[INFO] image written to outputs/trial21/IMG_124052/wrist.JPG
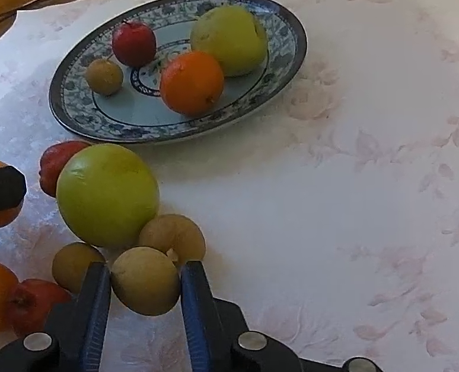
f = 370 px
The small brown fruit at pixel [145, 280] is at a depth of 10.7 cm.
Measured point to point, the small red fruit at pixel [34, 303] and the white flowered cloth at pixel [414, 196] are 17.1 cm apart.
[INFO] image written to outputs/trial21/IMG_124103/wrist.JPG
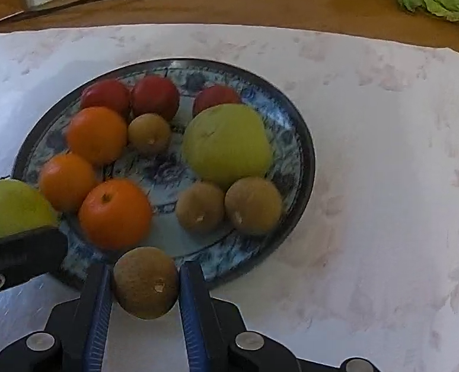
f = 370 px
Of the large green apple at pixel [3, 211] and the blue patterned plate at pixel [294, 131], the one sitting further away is the blue patterned plate.
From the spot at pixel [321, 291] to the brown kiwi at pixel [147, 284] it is 9.5 cm.
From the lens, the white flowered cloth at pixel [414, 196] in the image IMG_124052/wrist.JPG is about 15.7 cm away.
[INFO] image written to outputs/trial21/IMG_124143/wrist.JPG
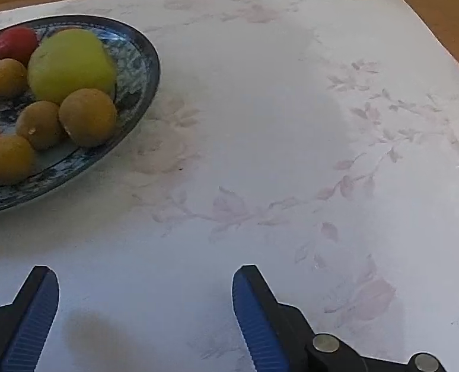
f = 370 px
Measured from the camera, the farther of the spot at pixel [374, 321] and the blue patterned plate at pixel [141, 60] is the blue patterned plate at pixel [141, 60].
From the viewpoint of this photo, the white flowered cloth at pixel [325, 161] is 17.3 cm away.
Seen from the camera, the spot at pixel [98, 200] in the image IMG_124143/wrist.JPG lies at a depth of 15.3 cm.
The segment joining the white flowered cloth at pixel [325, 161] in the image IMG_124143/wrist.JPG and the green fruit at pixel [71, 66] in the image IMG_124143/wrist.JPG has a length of 12.8 cm.
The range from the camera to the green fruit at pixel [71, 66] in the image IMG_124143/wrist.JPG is 15.2 cm.
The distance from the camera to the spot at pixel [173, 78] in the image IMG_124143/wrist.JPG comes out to 20.9 cm.
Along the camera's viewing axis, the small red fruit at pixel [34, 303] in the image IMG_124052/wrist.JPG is 12.1 cm out.
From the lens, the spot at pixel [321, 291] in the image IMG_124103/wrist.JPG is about 16.9 cm away.
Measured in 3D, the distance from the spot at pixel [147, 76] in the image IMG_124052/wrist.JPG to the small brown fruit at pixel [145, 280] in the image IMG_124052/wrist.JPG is 17.0 cm.
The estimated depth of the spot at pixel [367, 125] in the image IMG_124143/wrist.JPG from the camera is 18.8 cm.
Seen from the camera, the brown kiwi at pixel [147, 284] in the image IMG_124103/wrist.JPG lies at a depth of 10.9 cm.
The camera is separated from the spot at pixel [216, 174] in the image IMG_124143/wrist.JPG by 16.5 cm.
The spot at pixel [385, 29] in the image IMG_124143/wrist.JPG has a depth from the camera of 26.1 cm.
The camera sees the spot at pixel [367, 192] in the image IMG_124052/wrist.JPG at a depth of 16.3 cm.
